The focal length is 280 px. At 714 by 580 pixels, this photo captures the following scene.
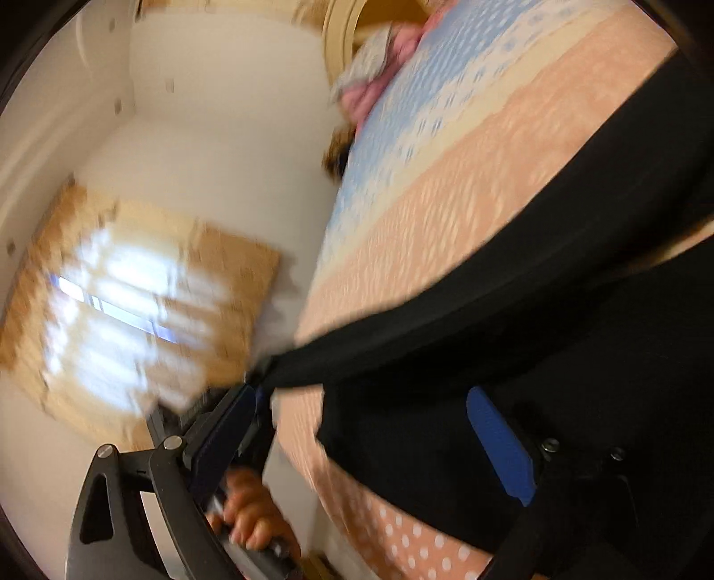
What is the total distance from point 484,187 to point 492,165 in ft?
0.070

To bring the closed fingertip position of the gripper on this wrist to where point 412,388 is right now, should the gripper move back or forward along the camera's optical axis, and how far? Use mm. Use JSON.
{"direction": "forward", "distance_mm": 59}

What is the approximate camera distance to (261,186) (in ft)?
5.166

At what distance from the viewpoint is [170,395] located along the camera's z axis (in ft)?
3.465

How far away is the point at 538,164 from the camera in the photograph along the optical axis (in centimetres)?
13.2

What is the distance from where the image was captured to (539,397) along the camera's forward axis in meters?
0.103

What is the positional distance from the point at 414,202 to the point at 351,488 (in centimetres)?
31.3

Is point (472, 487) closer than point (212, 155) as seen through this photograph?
Yes

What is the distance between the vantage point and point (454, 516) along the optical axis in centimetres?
11.4

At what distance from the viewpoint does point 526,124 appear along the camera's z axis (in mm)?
146

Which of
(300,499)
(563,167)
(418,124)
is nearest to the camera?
(563,167)

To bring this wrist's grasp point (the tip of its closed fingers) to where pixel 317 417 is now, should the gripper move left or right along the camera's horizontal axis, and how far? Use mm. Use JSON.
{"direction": "left", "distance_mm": 59}

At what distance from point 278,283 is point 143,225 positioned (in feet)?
2.961

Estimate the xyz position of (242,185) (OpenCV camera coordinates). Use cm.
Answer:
(-74.1, -77.4, 151.9)

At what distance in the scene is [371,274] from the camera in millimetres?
355

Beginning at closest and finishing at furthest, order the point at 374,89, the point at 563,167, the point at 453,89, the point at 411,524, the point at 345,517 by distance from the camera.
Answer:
the point at 563,167 → the point at 411,524 → the point at 345,517 → the point at 453,89 → the point at 374,89

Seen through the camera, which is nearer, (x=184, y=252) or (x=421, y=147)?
(x=421, y=147)

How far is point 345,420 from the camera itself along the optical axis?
0.844ft

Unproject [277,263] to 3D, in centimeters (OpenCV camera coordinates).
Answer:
(-45.0, -24.0, 147.1)

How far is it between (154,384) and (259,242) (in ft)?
3.136

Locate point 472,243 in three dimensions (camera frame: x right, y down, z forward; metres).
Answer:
(0.082, -0.046, 0.184)

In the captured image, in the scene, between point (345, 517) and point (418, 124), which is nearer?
point (345, 517)

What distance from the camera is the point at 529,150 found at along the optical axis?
14.2 cm

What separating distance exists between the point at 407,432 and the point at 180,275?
143.9cm

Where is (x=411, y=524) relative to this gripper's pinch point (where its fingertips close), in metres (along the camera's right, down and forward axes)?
(0.034, 0.109, 0.010)

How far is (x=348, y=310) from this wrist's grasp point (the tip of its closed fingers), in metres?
0.268

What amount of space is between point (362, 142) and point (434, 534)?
1.059m
